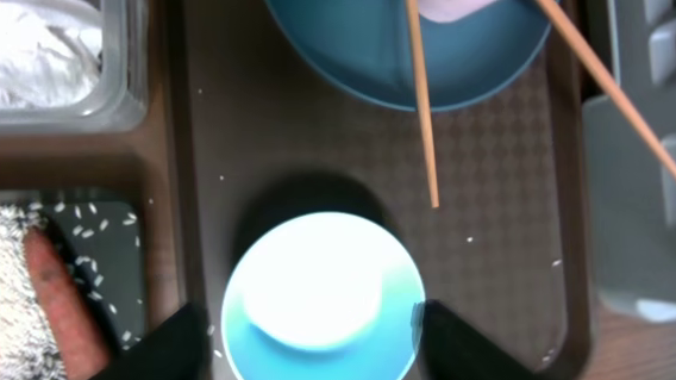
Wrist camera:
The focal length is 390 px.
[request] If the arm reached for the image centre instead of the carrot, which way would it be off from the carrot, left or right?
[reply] right
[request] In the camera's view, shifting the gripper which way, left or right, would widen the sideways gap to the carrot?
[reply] right
